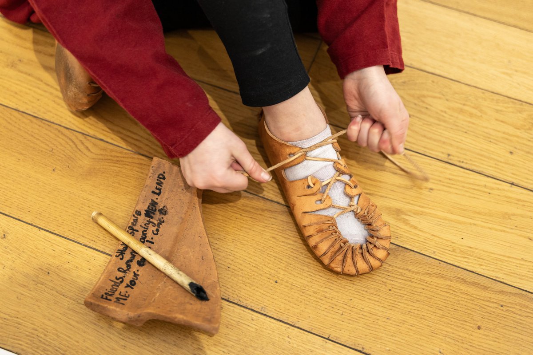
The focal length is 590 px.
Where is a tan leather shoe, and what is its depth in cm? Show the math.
Location: (316, 202)
Edge pixels: (260, 119), (374, 269)
Size in pixels = √((374 − 260)² + (269 − 119)²) = 188 px
Real size ≈ 22.5 cm
Distance = focal length × real size / size in pixels = 590 × 22.5 / 188 = 70.6 cm
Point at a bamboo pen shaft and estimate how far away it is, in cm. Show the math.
Location: (151, 256)
Edge pixels: (93, 213), (208, 299)
Size in pixels = √((208 − 93)² + (299 − 213)²) = 144 px
Real size ≈ 16.2 cm
Distance = focal length × real size / size in pixels = 590 × 16.2 / 144 = 66.4 cm
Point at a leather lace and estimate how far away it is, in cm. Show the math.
Location: (330, 140)
Edge pixels: (240, 171), (428, 175)
Size in pixels = √((428 − 240)² + (175 − 171)²) = 188 px
Real size ≈ 24.1 cm
Distance = focal length × real size / size in pixels = 590 × 24.1 / 188 = 75.6 cm
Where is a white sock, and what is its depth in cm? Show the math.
Location: (335, 190)
Edge pixels: (304, 139), (359, 242)
Size in pixels = √((359 − 304)² + (242 − 139)²) = 117 px
Real size ≈ 14.1 cm
Distance = focal length × real size / size in pixels = 590 × 14.1 / 117 = 71.1 cm
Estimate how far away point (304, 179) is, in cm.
70.8
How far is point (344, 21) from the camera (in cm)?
71.9
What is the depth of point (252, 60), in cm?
63.2
